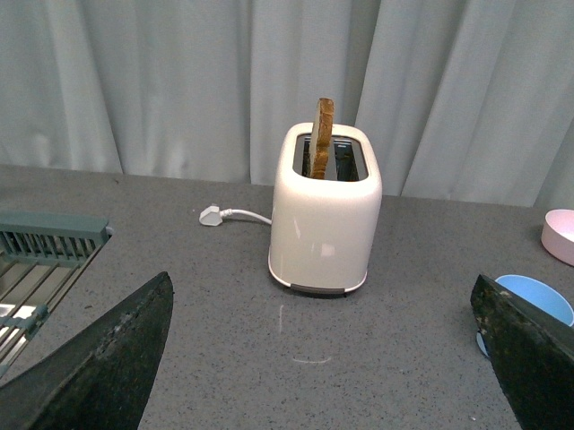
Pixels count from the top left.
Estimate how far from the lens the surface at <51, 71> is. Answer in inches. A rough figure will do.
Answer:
26 inches
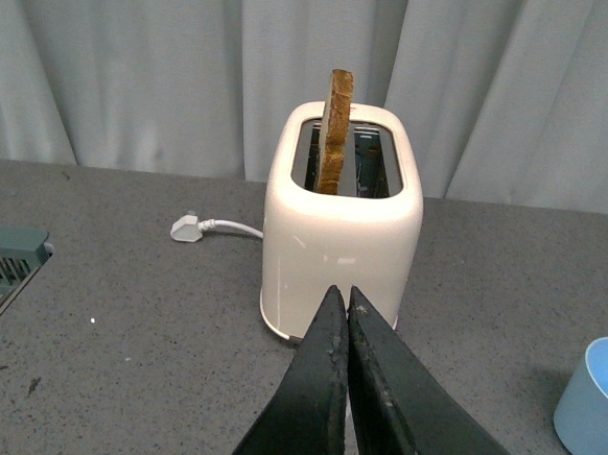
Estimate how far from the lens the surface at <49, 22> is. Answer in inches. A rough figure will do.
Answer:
21 inches
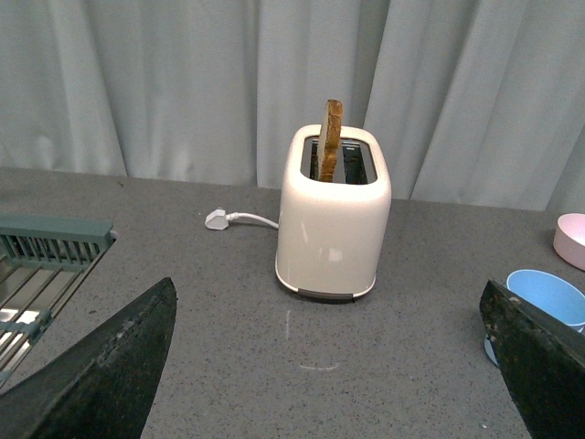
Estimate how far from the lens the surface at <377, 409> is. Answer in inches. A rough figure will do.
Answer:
14 inches
